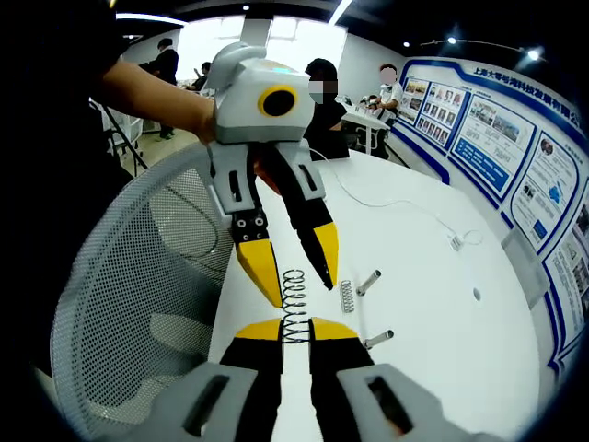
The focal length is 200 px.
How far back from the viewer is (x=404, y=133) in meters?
3.239

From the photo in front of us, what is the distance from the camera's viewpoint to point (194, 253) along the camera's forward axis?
27.6cm

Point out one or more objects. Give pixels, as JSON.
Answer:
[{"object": "spring", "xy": [293, 305]}]

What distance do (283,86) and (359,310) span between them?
29.9 centimetres

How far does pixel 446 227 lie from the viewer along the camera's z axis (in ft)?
1.695

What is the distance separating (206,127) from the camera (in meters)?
0.169

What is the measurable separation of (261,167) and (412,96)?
443.3cm

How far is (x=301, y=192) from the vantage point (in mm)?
146

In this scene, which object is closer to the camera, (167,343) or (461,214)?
(167,343)

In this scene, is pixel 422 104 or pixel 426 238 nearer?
pixel 426 238

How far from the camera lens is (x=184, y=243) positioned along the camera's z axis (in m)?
0.257

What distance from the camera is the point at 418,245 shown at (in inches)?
16.34

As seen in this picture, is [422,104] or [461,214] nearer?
[461,214]

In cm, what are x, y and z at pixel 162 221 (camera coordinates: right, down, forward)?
(-18.4, -0.9, 21.7)

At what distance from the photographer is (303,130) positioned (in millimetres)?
150

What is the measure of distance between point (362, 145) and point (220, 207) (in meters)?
2.498

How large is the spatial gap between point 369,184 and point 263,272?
54.9 centimetres

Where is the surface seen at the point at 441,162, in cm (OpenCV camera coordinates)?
(220.2, -101.0, 225.7)
